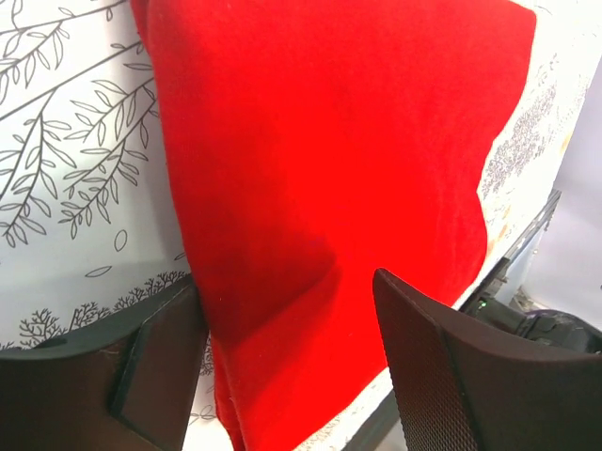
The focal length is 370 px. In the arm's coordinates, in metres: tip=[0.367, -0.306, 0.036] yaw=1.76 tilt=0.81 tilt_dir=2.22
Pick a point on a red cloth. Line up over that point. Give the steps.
Red cloth: pixel (331, 127)
Where the gripper would land: (290, 273)
Offset right in the picture ≈ 0.028 m
Offset up in the picture ≈ 0.052 m
Picture right, in the arm's axes = (cos(yaw), sin(yaw)) = (cos(1.76), sin(1.76)) = (-0.188, 0.982)
Picture up, in the arm's axes = (-sin(yaw), cos(yaw)) = (-0.982, -0.188)
Move = offset right × picture right + offset up × picture up = 0.028 × (-0.188, 0.982) + 0.052 × (-0.982, -0.188) = (-0.056, 0.018) m
New position = tip + move = (0.367, -0.306) + (-0.056, 0.018) = (0.311, -0.288) m
Distance to move = √((-0.056)² + 0.018²) = 0.059 m
Lined up before the move (within 0.02 m)? 0.059 ≥ 0.02, so no
